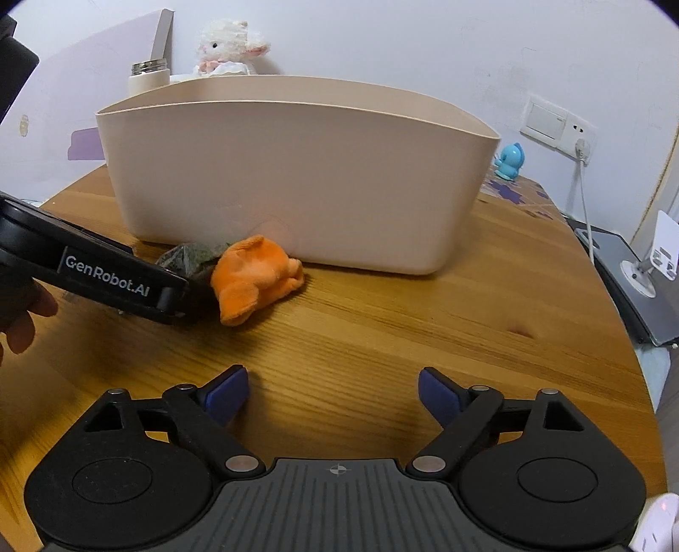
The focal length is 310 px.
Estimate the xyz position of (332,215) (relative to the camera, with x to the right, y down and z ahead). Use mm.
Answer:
(-3, -52, 194)

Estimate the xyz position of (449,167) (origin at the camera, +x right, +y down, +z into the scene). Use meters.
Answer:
(0.065, -0.075, 0.164)

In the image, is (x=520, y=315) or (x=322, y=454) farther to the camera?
(x=520, y=315)

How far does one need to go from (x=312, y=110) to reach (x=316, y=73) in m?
0.51

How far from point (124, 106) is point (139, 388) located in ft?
0.75

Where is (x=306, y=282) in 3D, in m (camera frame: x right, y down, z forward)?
(-0.022, -0.012, 0.223)

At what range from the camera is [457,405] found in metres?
0.10

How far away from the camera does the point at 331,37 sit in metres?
0.45

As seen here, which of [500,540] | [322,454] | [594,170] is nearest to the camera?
[500,540]

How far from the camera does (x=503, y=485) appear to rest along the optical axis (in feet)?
0.15

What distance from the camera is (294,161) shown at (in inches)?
6.56

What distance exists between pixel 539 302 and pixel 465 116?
18.2 cm

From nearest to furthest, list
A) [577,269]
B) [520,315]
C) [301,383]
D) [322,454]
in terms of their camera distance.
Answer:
[322,454], [301,383], [520,315], [577,269]

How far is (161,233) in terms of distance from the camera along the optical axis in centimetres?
21.5

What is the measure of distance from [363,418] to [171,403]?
0.10 meters

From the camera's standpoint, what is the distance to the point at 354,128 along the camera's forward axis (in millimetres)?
150

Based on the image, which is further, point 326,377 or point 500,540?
point 326,377

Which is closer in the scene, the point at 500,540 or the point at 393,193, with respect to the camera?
the point at 500,540

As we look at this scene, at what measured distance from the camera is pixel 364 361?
0.18 metres

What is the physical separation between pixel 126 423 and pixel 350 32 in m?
0.66

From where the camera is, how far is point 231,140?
157 millimetres

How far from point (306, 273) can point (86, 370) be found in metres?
0.17

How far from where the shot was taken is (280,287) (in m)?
0.20
